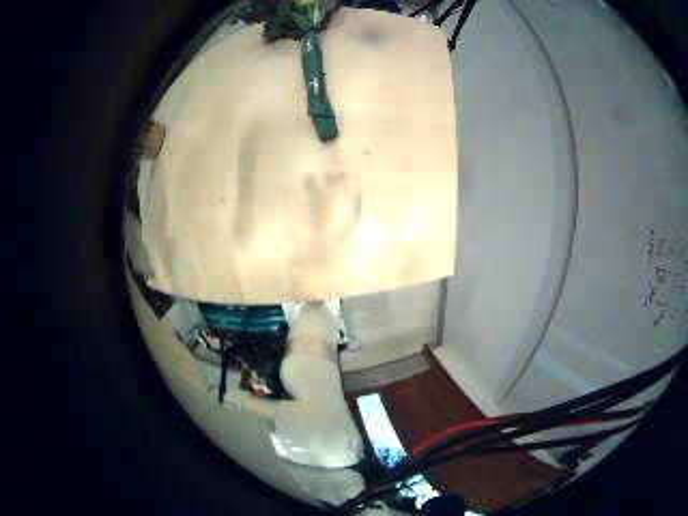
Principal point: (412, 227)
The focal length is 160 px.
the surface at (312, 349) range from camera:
189mm.
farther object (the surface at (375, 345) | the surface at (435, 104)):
The surface at (375, 345).
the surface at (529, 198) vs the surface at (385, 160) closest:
The surface at (385, 160).
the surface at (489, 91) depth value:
647mm.
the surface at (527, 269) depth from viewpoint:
646mm.
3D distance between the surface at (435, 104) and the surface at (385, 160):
183mm.
